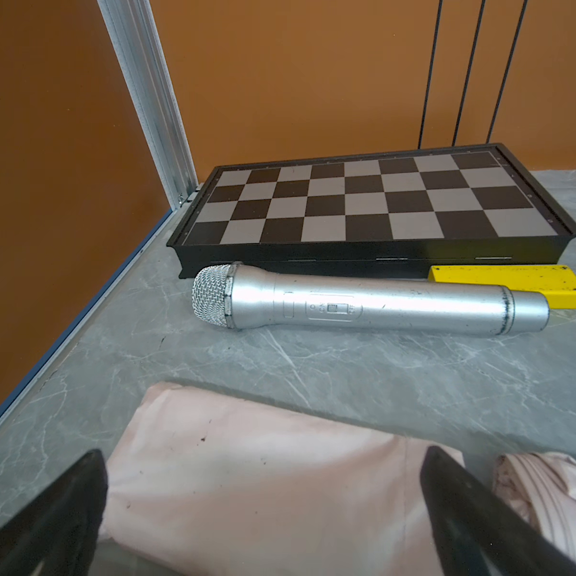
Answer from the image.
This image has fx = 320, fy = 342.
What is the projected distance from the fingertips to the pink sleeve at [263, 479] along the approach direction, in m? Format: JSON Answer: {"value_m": 0.04}
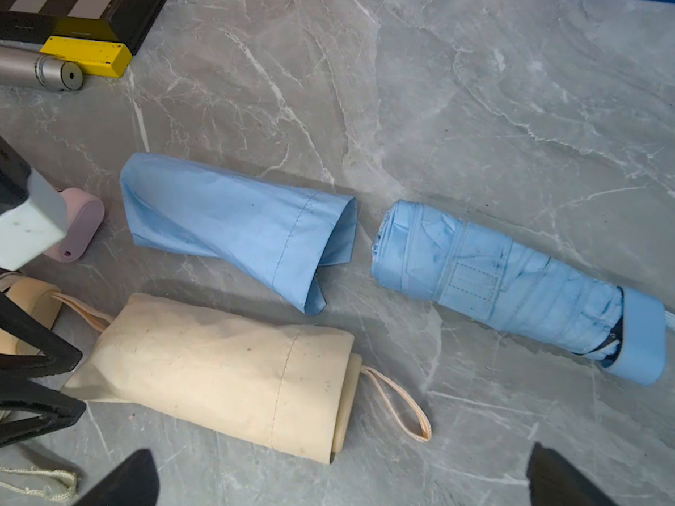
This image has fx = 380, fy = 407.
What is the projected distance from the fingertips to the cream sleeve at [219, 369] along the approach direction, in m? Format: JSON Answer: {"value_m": 0.12}
